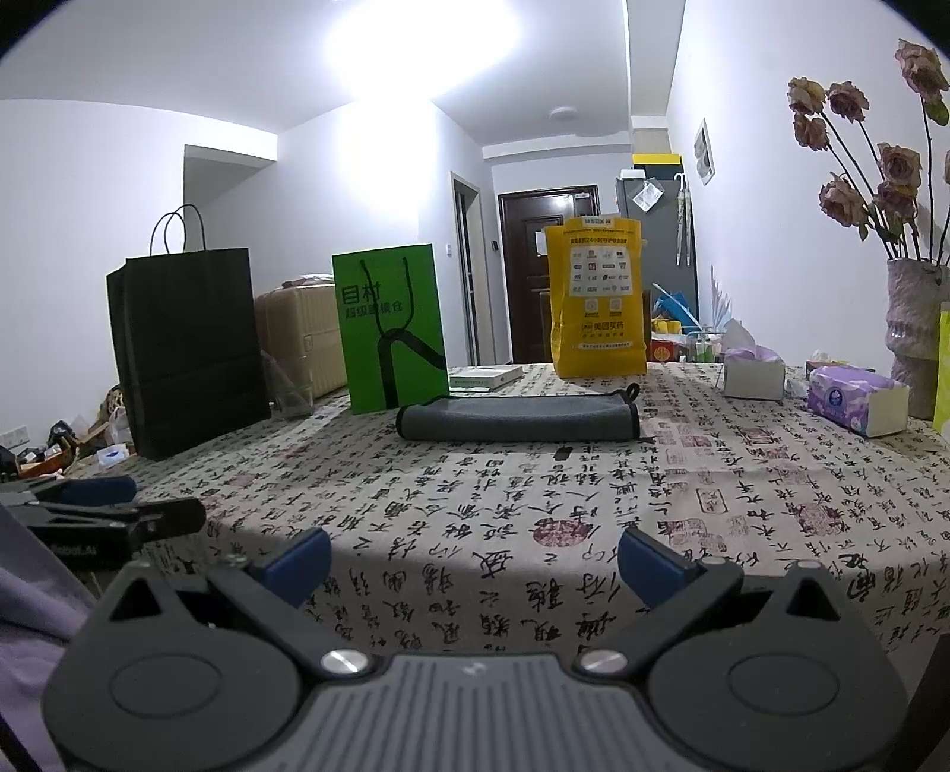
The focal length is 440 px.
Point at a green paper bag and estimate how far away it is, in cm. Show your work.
Pixel: (387, 293)
Opposite edges: (341, 334), (441, 322)
Size in the image = √((441 - 341)² + (334 - 322)²) = 101 px
Physical size ≈ 16.7 cm
Distance = focal length × physical size / size in the image = 440 × 16.7 / 101 = 72.8 cm
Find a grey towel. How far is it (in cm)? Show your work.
Pixel: (588, 416)
Opposite edges: (397, 428), (637, 411)
Size in the image = √((637 - 397)² + (428 - 411)²) = 241 px
Physical size ≈ 28.9 cm
Distance = focal length × physical size / size in the image = 440 × 28.9 / 241 = 52.8 cm
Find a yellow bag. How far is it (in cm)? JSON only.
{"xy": [592, 253], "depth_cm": 73.7}
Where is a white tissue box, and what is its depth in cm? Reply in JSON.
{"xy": [747, 379], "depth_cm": 58.6}
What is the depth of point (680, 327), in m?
2.534
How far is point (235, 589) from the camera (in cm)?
7.2
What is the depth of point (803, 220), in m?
0.955
